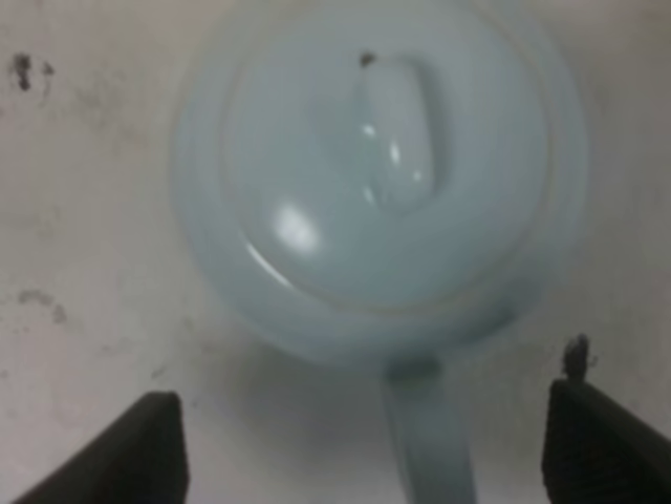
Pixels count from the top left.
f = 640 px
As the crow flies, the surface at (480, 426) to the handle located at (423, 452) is 0.6in.
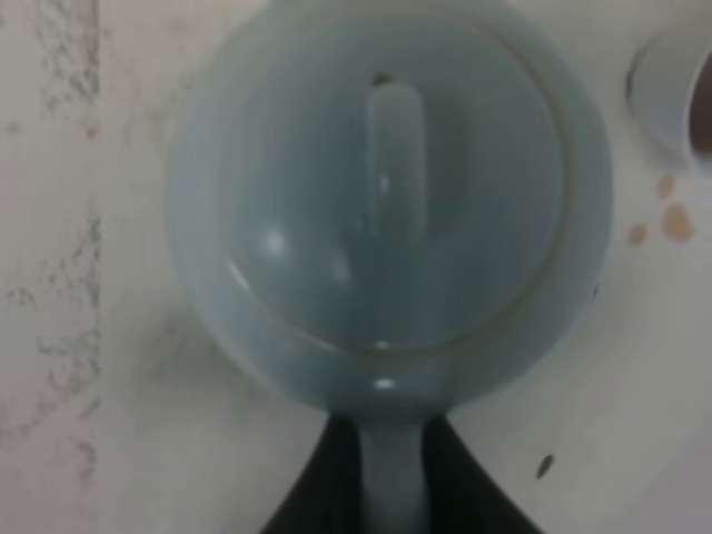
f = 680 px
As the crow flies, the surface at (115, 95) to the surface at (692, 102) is 6.7in.
